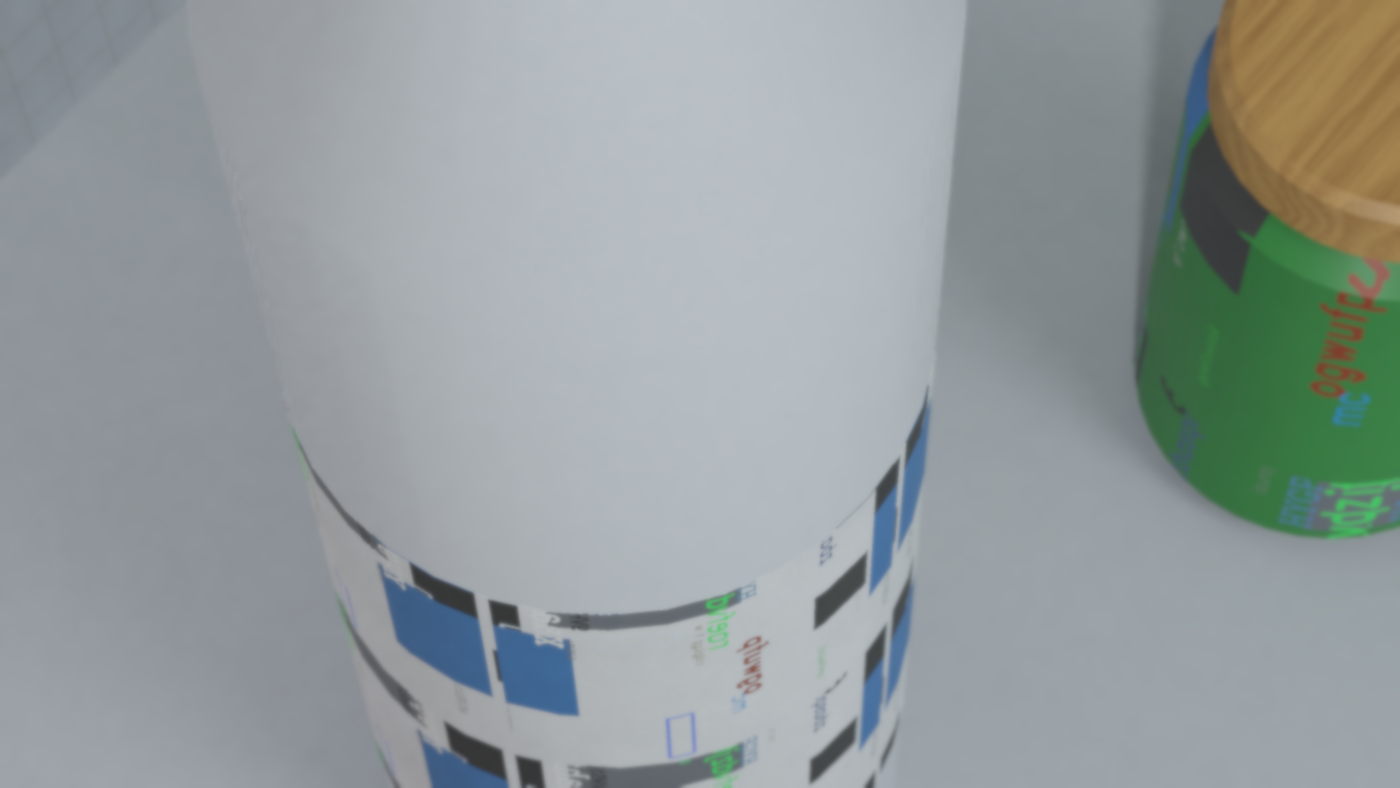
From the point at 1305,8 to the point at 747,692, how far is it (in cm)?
14.9

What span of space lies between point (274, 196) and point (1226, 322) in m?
0.23

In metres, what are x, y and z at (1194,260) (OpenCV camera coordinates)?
(0.081, -0.022, 0.543)

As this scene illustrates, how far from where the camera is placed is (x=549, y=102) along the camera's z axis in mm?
338

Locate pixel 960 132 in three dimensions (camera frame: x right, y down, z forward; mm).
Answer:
(50, -50, 638)

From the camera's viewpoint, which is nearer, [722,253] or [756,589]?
[722,253]

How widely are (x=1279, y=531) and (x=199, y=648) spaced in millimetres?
193

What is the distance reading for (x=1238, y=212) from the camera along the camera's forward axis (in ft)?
1.71

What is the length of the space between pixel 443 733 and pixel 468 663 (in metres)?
0.03

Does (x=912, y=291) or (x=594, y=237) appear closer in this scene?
(x=594, y=237)

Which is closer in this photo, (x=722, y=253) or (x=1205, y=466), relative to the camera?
(x=722, y=253)

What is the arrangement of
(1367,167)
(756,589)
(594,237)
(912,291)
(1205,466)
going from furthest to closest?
(1205,466)
(1367,167)
(756,589)
(912,291)
(594,237)

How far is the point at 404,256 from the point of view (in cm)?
35.2

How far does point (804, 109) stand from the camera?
1.142 feet

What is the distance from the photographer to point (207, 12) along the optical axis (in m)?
0.36

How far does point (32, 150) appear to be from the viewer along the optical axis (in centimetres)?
63.9

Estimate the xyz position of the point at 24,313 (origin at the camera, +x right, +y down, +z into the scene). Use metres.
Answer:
(-0.127, -0.015, 0.622)

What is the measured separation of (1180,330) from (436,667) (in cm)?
16.8

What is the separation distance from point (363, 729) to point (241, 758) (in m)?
0.02

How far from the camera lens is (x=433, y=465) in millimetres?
393

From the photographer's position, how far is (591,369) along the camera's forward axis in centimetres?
36.4

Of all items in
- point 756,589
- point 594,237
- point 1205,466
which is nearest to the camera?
point 594,237

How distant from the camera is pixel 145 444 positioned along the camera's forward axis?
608 millimetres
